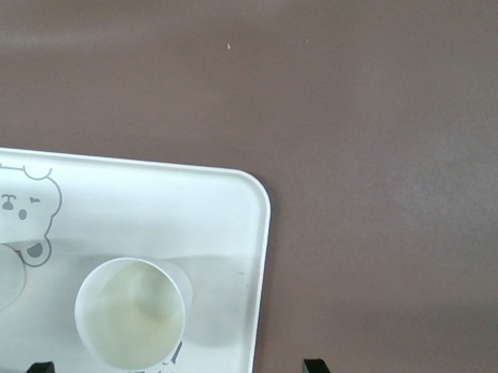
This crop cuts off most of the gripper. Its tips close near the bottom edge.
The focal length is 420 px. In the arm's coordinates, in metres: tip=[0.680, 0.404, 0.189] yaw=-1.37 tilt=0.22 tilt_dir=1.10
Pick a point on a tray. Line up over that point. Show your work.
Tray: at (72, 212)
Where the gripper would land: (230, 290)
Error right in the image ≈ -0.140 m
Error up in the image ≈ 0.067 m
Image right, in the arm's axes = (cos(yaw), sin(yaw)) = (cos(-1.37), sin(-1.37)) = (0.199, -0.980)
Image up, in the arm's axes = (-sin(yaw), cos(yaw)) = (0.980, 0.199)
Move = error right × image right + error up × image up = -0.140 × (0.199, -0.980) + 0.067 × (0.980, 0.199) = (0.038, 0.151) m
New position = tip + move = (0.680, 0.404) + (0.038, 0.151) = (0.718, 0.555) m
Distance to move = √(0.038² + 0.151²) = 0.156 m
Lined up before the move (within 0.02 m)? 0.156 ≥ 0.02, so no
